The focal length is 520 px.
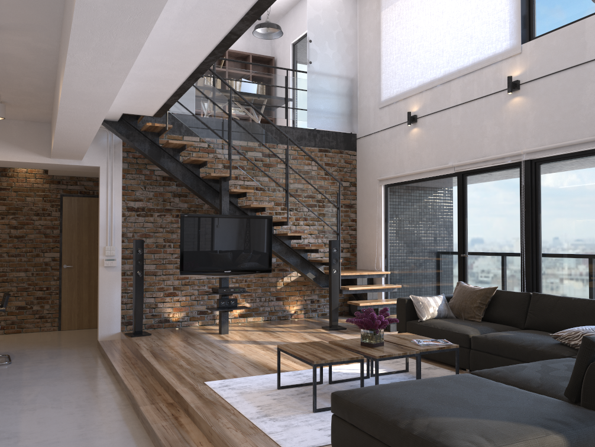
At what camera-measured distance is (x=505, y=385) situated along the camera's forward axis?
2.99m

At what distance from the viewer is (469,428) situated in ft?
7.27

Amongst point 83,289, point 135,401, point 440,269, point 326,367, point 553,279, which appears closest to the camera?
point 135,401

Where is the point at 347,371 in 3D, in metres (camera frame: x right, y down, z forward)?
(0.45, 1.33, 4.70)

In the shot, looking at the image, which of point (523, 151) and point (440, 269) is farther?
point (440, 269)

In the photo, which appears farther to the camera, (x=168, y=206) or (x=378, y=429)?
(x=168, y=206)

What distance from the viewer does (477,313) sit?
5.26 meters

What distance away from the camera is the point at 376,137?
8.10 m

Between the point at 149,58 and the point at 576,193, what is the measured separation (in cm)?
418

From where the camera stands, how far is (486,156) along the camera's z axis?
6.11m

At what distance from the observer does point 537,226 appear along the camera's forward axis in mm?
5536

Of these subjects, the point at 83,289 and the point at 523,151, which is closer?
the point at 523,151

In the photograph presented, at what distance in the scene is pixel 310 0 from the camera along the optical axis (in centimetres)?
824

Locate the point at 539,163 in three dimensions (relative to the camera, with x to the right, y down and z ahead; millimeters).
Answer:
(2551, -629, 5533)

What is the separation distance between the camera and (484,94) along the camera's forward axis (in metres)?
6.15

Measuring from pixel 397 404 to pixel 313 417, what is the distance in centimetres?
107

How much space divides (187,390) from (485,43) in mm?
5004

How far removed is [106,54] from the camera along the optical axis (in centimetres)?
296

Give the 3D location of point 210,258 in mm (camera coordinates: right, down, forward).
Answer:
(-1077, 431, 6471)

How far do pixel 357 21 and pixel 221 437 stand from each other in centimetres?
730

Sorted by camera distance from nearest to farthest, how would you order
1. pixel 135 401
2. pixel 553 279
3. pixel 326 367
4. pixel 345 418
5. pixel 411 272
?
1. pixel 345 418
2. pixel 135 401
3. pixel 326 367
4. pixel 553 279
5. pixel 411 272

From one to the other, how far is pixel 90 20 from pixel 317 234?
5.97m

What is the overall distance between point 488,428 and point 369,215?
6102mm
